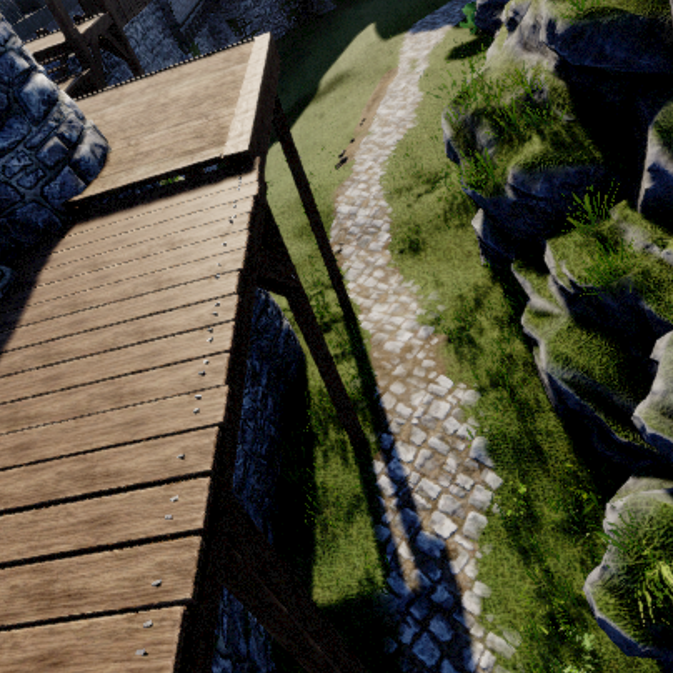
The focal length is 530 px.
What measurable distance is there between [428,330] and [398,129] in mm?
9770

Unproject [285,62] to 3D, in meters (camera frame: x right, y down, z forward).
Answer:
(-3.18, -17.06, 31.43)

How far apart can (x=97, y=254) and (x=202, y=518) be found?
3.52 m

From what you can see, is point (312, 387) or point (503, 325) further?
point (312, 387)

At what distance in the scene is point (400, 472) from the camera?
9233 millimetres

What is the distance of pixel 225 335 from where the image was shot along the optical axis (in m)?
3.82

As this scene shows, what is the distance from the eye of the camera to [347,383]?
1065 centimetres

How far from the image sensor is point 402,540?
8559 millimetres

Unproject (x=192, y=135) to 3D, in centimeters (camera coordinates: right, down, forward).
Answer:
(-188, -263, 664)

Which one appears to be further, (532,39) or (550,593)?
(532,39)

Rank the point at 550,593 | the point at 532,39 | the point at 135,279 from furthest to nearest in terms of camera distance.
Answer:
the point at 532,39
the point at 550,593
the point at 135,279

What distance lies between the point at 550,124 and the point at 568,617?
7.27 m

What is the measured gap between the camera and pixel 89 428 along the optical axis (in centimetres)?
353

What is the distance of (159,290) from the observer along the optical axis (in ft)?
14.8

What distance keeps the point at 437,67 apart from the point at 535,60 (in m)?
12.6

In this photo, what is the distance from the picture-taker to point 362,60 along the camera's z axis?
25973 mm

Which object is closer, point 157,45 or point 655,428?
point 655,428

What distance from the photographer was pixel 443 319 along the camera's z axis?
426 inches

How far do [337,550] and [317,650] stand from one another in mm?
4303

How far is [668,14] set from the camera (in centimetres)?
727

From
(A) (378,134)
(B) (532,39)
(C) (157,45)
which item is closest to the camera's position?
(B) (532,39)

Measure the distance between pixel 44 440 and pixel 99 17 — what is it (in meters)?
15.3

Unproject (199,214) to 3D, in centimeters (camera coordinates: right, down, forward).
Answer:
(-142, -127, 530)
